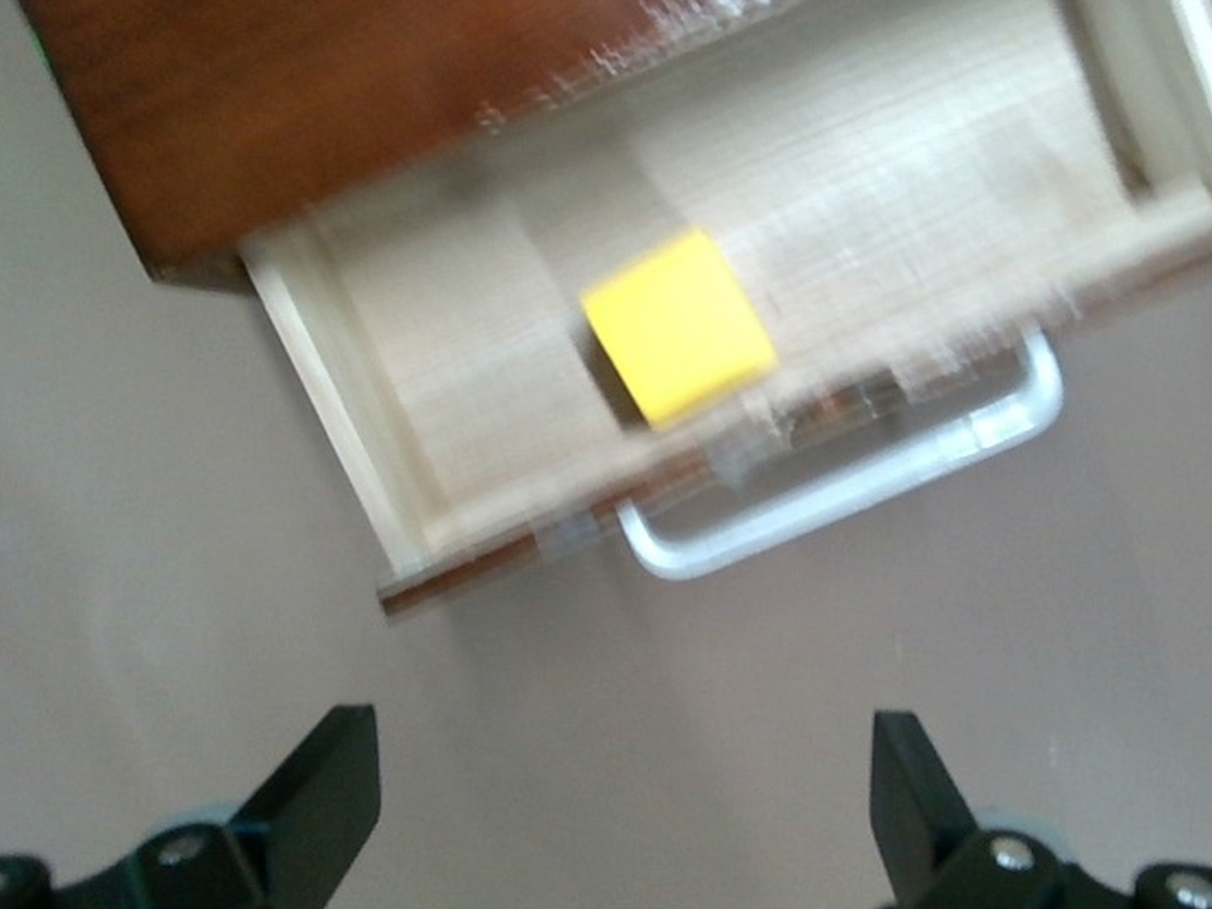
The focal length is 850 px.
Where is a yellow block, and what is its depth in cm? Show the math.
Position in the image: (679, 333)
Endpoints: (640, 261), (717, 397)
Apparent span = sqrt((717 - 640)^2 + (397 - 261)^2) = 156 px
Real span ≈ 5.3 cm
Distance from the camera = focal length * real span / apparent span = 850 * 5.3 / 156 = 28.9 cm
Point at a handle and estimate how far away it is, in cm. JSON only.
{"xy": [1023, 412], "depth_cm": 30.4}
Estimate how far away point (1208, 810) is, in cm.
46.1
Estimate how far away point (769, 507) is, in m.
0.32
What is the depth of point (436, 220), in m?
0.33
